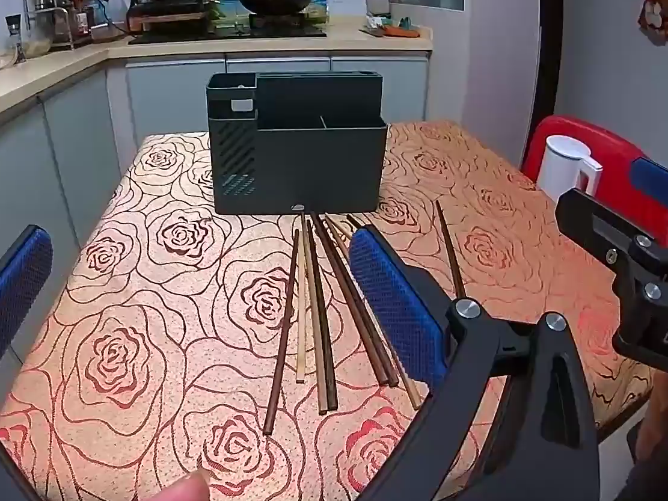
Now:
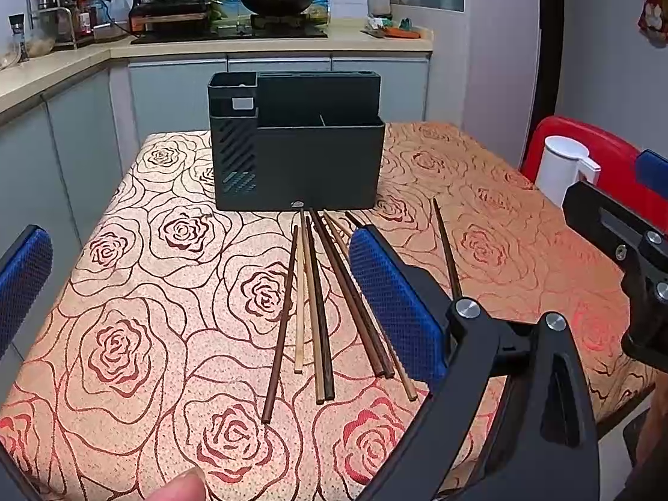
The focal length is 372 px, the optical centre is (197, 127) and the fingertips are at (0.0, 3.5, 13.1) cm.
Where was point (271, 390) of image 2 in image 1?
[273, 400]
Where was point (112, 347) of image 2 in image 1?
[110, 356]
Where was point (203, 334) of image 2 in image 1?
[202, 342]
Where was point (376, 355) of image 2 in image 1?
[380, 363]
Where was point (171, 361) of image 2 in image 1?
[169, 371]
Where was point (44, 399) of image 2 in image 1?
[41, 409]
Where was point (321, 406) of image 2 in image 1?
[324, 417]
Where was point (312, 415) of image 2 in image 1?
[315, 425]
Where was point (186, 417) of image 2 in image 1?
[186, 429]
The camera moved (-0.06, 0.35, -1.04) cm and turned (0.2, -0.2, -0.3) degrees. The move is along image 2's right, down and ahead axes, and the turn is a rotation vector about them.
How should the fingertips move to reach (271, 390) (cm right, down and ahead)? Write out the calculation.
Match in image 1: (273, 400)
Lens distortion: too large to triangulate
Estimated depth ≈ 21.9 cm
Right of the camera ≈ 5.5 cm
Down from the camera ≈ 19.3 cm
Offset = (right, down, depth) - fingertips = (5.5, 19.3, 21.9) - (0.0, 3.5, 13.1) = (5.5, 15.8, 8.8) cm
If I closed now, would that point be between the fingertips? no
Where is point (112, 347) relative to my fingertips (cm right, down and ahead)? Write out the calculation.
Match in image 1: (110, 356)
Lens distortion: too large to triangulate
Estimated depth ≈ 26.9 cm
Right of the camera ≈ -7.2 cm
Down from the camera ≈ 18.6 cm
Offset = (right, down, depth) - fingertips = (-7.2, 18.6, 26.9) - (0.0, 3.5, 13.1) = (-7.2, 15.1, 13.8) cm
If I closed now, would that point be between the fingertips? no
